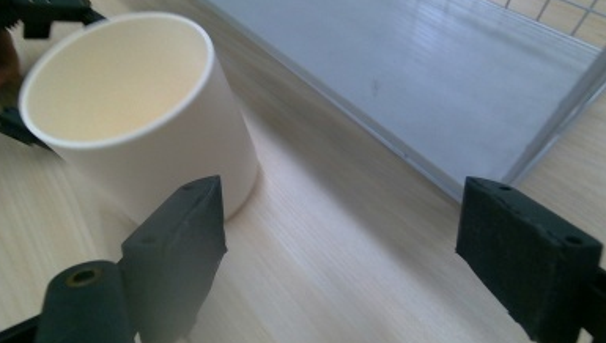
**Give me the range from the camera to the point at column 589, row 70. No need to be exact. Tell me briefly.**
Estimated at 0.10 m.

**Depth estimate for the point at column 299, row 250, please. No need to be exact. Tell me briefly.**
Somewhere near 0.19 m.

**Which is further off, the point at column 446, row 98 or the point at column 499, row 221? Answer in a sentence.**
The point at column 446, row 98 is farther.

